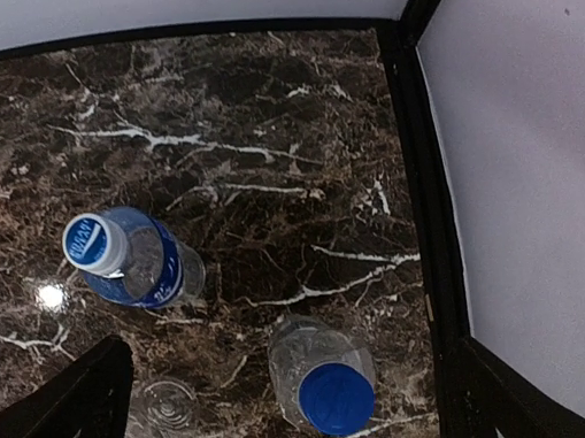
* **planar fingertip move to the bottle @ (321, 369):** Right by 13mm, down by 58mm.
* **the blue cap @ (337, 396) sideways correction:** Right by 20mm.
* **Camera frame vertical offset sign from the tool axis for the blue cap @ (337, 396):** Down.
